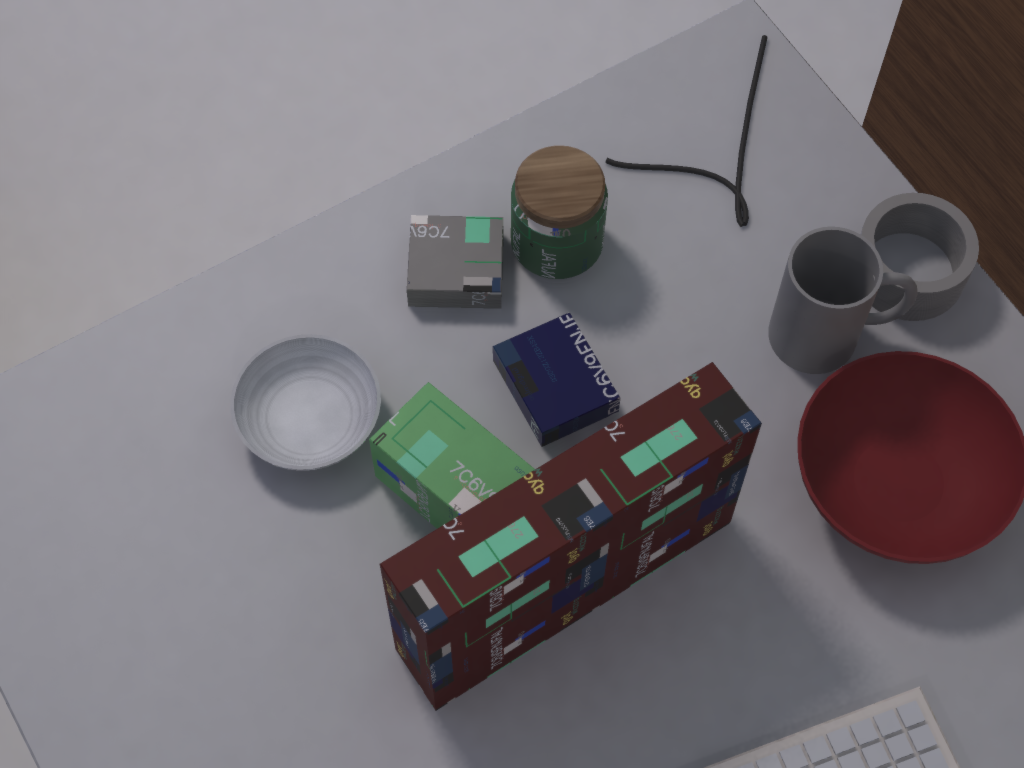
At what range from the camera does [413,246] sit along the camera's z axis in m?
1.422

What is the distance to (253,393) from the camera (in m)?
1.375

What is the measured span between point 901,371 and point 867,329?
0.233ft

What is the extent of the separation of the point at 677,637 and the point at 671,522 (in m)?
0.110

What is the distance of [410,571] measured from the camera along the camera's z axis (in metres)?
1.126

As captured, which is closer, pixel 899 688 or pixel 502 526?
pixel 502 526

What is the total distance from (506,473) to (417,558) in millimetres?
170

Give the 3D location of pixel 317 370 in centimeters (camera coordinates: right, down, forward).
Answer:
(-15.9, -1.1, 139.2)

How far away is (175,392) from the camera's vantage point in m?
1.392

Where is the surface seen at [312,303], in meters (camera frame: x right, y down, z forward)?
(-0.168, -0.068, 1.430)

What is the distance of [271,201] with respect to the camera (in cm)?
244.0

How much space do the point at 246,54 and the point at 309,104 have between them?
0.135 metres

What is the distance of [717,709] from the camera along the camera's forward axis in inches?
50.18

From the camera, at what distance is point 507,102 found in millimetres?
2520

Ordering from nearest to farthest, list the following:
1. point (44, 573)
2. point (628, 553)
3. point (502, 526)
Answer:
1. point (502, 526)
2. point (628, 553)
3. point (44, 573)

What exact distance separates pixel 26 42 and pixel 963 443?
172.4 cm

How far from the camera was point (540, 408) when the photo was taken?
135.7 centimetres

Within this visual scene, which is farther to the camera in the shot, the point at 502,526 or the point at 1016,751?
the point at 1016,751

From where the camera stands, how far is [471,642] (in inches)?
46.68

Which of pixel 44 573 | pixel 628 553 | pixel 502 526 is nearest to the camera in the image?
pixel 502 526

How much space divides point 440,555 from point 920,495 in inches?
17.01

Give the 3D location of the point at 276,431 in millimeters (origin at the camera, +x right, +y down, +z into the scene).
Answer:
(-190, 38, 1372)
